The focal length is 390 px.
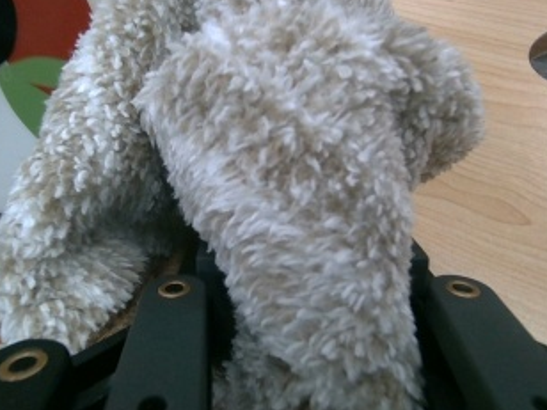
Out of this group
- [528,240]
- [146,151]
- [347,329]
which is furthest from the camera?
[528,240]

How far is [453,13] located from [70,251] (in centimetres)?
25.8

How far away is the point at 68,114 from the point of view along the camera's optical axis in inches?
3.24

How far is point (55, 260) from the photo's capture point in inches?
3.27

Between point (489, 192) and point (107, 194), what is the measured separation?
6.44 inches

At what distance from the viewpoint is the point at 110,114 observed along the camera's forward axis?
3.20 inches

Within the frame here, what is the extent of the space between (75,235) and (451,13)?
0.837 feet

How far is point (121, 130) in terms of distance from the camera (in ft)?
0.268

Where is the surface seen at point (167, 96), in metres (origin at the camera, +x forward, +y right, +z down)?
(0.075, -0.021, -0.021)

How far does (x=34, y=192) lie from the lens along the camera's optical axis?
80 mm

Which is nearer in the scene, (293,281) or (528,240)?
(293,281)

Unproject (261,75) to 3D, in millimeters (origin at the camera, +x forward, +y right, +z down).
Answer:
(72, -2, -24)

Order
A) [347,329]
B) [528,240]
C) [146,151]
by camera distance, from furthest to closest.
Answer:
1. [528,240]
2. [146,151]
3. [347,329]

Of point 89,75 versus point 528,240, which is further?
point 528,240

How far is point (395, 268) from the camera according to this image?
0.067 meters

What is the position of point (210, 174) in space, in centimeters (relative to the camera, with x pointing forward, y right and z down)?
(7.2, -1.2, -0.6)

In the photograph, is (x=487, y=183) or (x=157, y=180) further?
(x=487, y=183)

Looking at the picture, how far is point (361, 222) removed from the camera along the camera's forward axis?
6.7cm

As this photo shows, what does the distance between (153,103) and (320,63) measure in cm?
3.4

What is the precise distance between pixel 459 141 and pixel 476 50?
17.5 cm

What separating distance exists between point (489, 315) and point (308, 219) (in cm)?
3.5

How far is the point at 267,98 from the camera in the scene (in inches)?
2.80

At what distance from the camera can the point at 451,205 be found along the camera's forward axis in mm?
179
